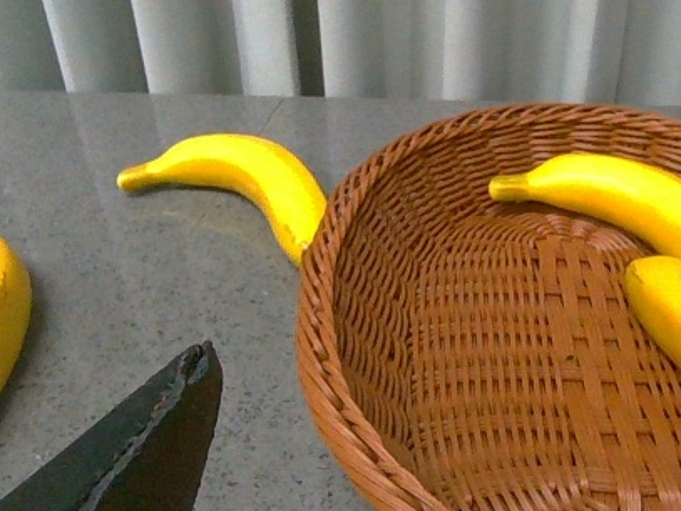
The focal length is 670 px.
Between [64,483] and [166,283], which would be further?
[166,283]

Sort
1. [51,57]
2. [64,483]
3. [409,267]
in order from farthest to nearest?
[51,57]
[409,267]
[64,483]

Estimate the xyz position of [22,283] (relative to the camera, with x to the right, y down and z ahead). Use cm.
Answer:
(-16.1, 1.4, 36.0)

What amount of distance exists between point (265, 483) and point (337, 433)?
84 millimetres

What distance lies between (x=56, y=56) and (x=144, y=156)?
9.13 inches

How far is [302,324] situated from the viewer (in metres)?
0.253

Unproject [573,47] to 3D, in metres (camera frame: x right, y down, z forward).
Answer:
(0.216, -0.193, 0.589)

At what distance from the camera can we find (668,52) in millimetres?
589

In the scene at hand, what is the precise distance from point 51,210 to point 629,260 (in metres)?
0.373

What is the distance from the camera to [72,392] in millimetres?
325

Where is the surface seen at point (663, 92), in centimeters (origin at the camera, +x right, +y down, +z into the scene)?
(31.4, -15.7, 60.8)

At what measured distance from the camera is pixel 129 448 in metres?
0.080

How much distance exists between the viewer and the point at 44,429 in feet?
1.012

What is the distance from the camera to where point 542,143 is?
40.5 centimetres

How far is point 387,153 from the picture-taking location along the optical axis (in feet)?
1.201

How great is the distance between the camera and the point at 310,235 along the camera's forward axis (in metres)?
0.366

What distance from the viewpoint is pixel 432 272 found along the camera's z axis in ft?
1.188

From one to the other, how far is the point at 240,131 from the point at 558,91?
30.5 cm

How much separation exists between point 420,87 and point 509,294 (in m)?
0.348

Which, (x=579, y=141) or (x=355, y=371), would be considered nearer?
(x=355, y=371)

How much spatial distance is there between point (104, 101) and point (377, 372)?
0.473 m

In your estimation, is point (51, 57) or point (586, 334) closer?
point (586, 334)

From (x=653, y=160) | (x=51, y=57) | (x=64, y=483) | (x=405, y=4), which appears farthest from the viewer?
(x=51, y=57)
